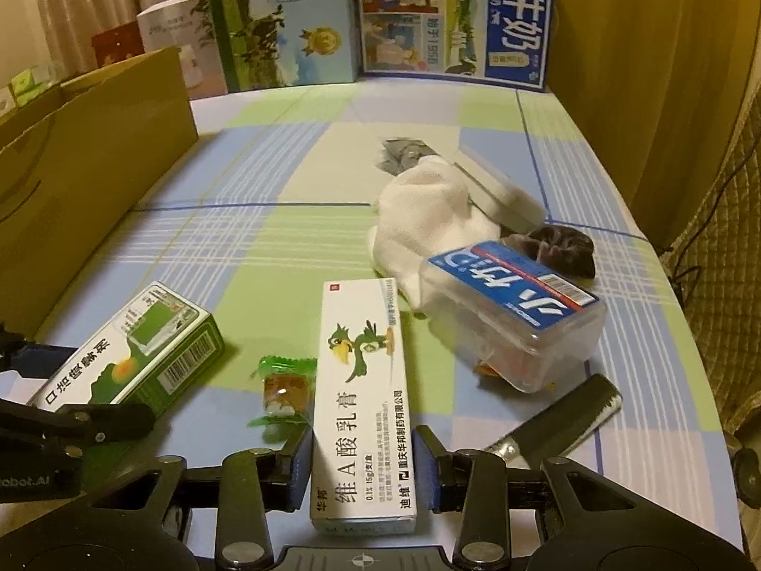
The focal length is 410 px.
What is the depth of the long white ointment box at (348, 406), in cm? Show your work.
Real size ≈ 3.4 cm
Edge pixels: (314, 406), (408, 406)
Size in pixels = 408 - 314 = 94 px
Distance = focal length * real size / size in pixels = 410 * 3.4 / 94 = 14.8 cm
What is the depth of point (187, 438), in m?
0.19
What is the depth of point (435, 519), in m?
0.15
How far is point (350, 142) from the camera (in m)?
0.39
